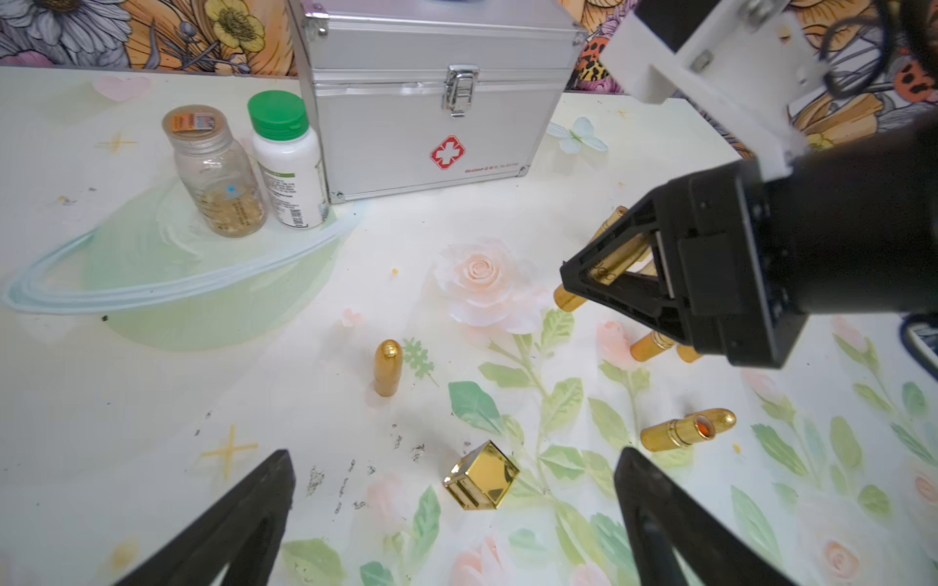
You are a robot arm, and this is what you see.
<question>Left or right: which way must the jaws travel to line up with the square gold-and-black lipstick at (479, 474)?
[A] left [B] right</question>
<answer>B</answer>
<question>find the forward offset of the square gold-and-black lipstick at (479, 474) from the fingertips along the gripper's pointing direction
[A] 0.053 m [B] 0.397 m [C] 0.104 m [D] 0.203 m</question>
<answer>A</answer>
